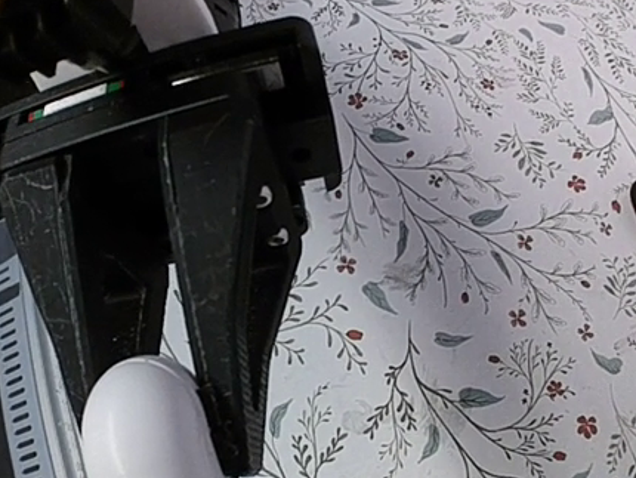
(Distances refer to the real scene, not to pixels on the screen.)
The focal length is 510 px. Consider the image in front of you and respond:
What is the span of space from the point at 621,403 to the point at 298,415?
234mm

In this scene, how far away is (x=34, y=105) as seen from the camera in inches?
4.64

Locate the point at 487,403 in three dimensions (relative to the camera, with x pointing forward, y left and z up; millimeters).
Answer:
(317, -116, -109)

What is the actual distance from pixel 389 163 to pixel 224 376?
1.112 ft

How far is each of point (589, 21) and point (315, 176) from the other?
512mm

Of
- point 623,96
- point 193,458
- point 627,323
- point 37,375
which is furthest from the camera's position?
point 623,96

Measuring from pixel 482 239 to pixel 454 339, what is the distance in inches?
3.28

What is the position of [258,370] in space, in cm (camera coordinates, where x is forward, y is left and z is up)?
(11.5, 1.4, -3.1)

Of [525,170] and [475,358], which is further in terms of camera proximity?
[525,170]

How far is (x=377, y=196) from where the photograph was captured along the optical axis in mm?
400

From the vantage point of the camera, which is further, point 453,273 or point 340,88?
point 340,88

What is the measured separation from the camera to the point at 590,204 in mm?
379

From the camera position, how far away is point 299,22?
0.120m

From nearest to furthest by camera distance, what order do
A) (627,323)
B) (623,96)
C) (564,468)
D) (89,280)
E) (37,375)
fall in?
(89,280), (564,468), (627,323), (37,375), (623,96)

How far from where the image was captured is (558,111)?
1.399 feet

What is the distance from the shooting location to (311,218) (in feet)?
1.299

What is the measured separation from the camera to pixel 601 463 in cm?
28.6

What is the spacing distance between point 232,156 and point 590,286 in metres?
0.336

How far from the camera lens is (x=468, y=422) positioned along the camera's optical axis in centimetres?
31.2

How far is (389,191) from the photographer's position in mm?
401

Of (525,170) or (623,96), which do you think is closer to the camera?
(525,170)

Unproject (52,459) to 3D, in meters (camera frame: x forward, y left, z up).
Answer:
(0.320, 0.201, -0.166)

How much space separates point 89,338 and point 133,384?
0.062 feet
